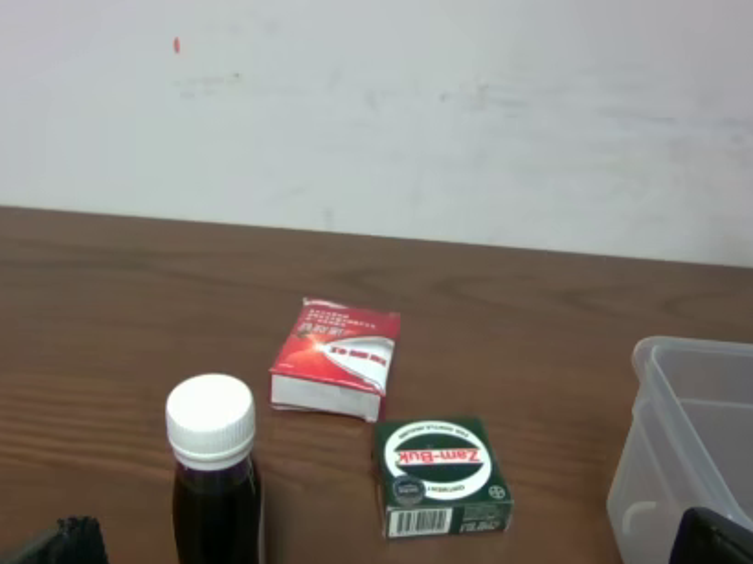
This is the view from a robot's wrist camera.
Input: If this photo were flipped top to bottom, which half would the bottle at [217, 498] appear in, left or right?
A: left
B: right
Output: A
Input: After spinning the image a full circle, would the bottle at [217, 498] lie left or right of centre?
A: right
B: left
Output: B
